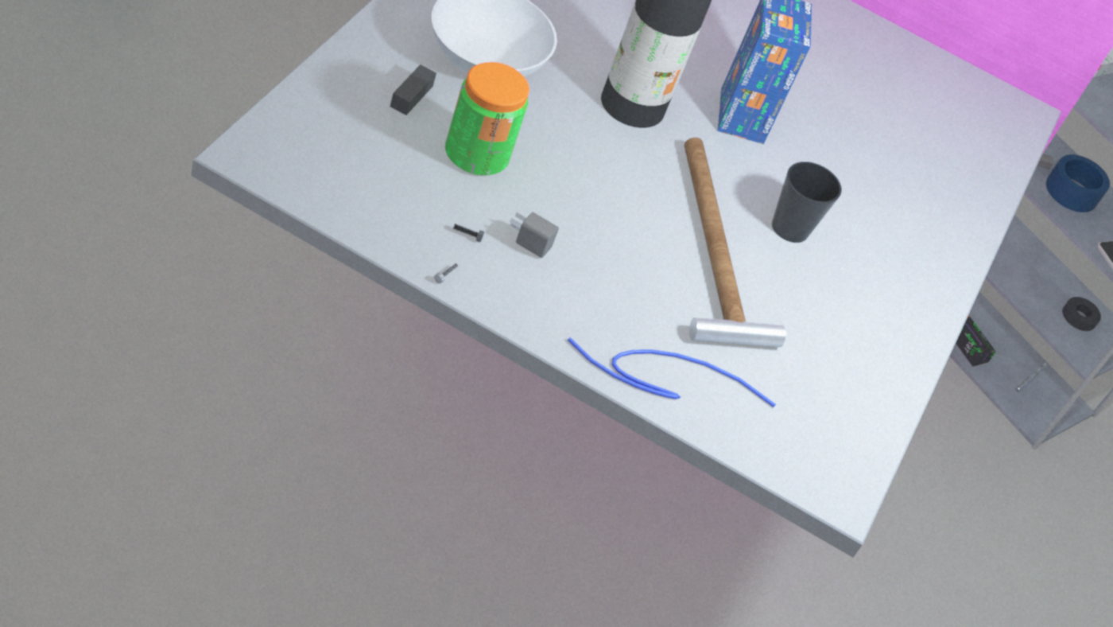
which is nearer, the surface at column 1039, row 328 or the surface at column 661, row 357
the surface at column 661, row 357
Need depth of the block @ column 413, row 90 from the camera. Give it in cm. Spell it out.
two hundred two centimetres
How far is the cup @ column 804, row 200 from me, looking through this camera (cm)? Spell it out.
one hundred ninety-nine centimetres
